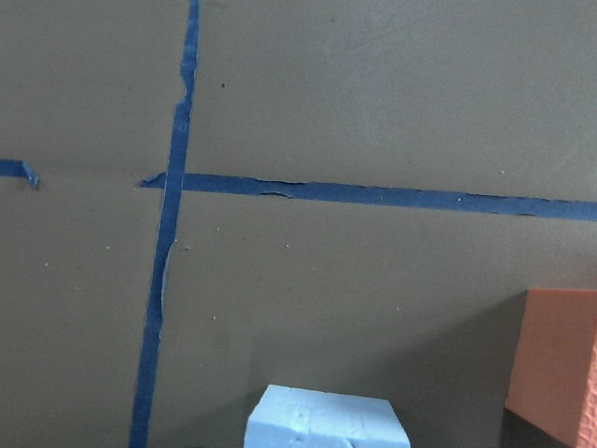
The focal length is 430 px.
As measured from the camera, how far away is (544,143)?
228 mm

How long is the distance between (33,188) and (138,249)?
71mm

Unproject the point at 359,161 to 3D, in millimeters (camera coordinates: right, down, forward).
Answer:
(32, -33, 232)

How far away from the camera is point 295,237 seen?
22.9 cm

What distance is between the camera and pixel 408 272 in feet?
0.730

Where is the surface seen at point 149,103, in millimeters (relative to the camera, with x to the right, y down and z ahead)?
(-85, -68, 244)

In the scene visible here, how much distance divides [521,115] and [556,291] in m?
0.097

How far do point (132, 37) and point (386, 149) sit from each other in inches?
6.29

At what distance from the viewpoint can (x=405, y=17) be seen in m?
0.242

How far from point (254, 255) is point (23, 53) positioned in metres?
0.182

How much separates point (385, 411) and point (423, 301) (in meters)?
0.057

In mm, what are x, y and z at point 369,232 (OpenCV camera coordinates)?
(37, 5, 227)

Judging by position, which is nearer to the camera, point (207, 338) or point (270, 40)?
point (207, 338)

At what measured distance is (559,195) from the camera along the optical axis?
0.223 meters

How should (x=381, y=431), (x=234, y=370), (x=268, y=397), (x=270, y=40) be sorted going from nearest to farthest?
(x=381, y=431)
(x=268, y=397)
(x=234, y=370)
(x=270, y=40)

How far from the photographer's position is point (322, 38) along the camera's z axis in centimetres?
24.3

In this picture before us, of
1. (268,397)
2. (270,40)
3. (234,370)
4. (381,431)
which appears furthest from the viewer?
(270,40)

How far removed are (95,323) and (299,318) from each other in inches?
4.27

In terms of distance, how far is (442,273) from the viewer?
0.222m

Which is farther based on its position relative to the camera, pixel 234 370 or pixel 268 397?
pixel 234 370

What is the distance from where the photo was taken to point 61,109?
0.246m

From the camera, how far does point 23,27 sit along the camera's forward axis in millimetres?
255

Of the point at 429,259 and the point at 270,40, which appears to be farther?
the point at 270,40
